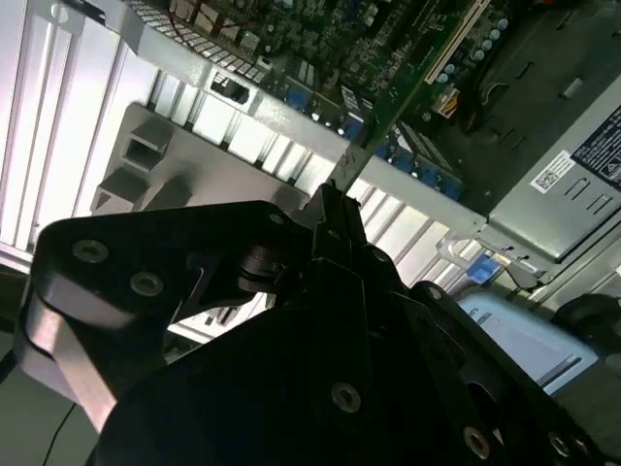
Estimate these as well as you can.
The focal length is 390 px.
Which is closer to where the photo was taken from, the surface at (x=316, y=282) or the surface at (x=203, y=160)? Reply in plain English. In the depth comparison of the surface at (x=316, y=282) and the surface at (x=203, y=160), the closer one is the surface at (x=316, y=282).
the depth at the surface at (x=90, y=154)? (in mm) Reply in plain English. Along the camera's viewing axis, the surface at (x=90, y=154) is 406mm out.
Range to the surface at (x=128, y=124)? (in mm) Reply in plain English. The distance from the camera to the surface at (x=128, y=124) is 382mm.
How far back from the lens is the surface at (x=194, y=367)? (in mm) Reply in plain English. The surface at (x=194, y=367) has a depth from the camera of 65mm.
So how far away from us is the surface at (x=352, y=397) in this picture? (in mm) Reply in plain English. Judging by eye, the surface at (x=352, y=397) is 67mm from the camera.
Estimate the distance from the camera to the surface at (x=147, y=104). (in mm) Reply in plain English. Seen from the camera, the surface at (x=147, y=104) lies at a depth of 377mm.
